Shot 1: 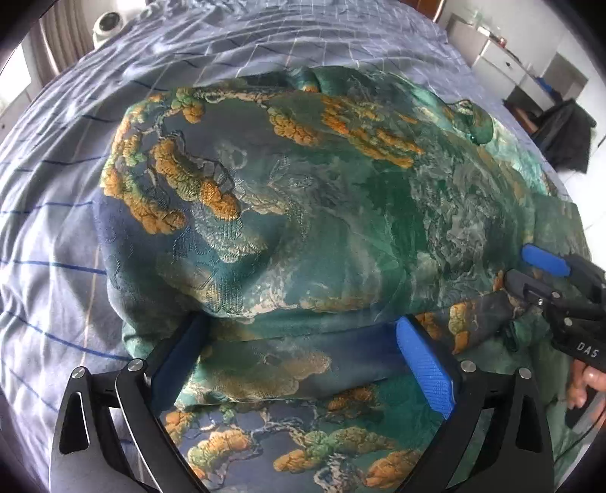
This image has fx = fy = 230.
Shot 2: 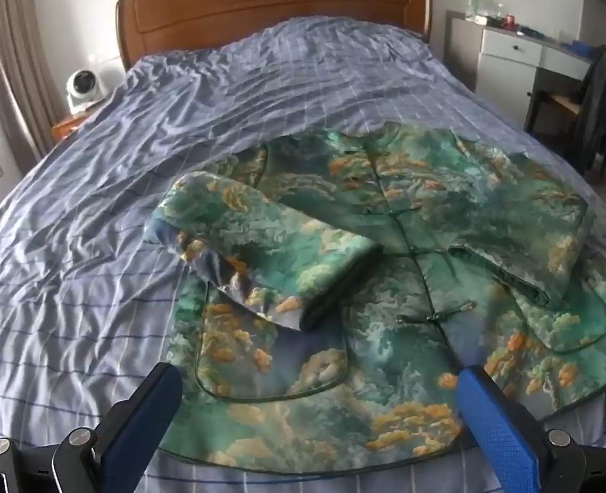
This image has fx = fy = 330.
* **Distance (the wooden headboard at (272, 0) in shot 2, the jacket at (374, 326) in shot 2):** 73.6 in
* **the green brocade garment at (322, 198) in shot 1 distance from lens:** 4.0 in
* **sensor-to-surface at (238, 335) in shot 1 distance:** 3.7 in
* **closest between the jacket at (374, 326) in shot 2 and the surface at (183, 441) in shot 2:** the surface at (183, 441) in shot 2
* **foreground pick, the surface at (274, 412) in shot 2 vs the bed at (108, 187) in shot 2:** the surface at (274, 412) in shot 2
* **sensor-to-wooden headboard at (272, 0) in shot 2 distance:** 57.2 in
